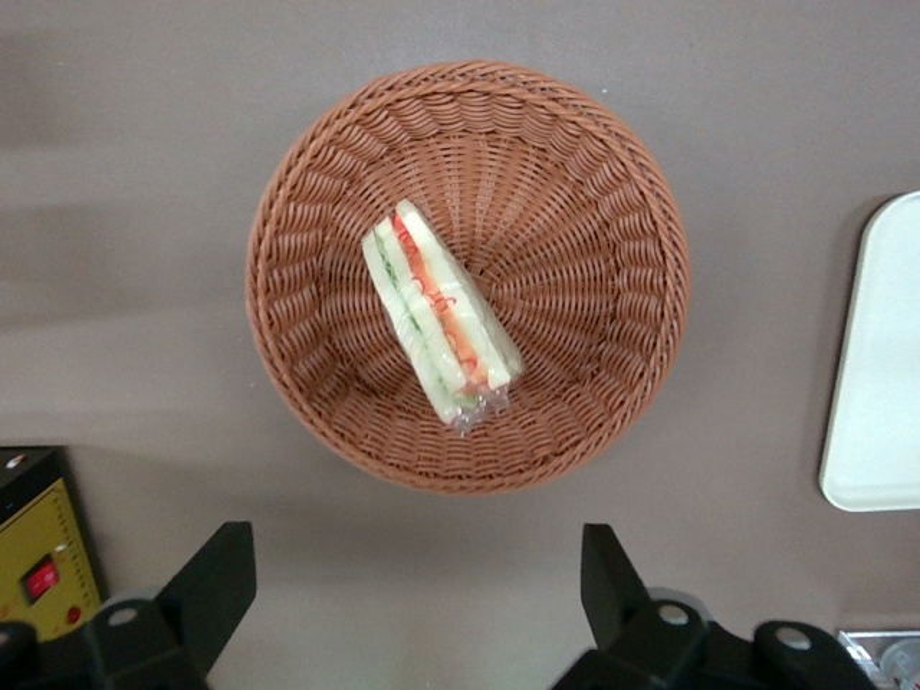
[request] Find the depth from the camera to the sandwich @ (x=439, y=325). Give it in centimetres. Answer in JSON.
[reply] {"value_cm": 32.6}
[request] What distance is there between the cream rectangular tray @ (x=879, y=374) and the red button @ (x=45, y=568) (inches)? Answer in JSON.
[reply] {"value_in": 26.8}
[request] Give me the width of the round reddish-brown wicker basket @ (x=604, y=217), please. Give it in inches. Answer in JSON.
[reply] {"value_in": 11.4}
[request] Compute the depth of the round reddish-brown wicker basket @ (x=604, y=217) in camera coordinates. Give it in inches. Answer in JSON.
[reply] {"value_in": 15.3}
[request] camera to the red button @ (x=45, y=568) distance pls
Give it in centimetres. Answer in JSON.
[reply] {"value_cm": 44.1}
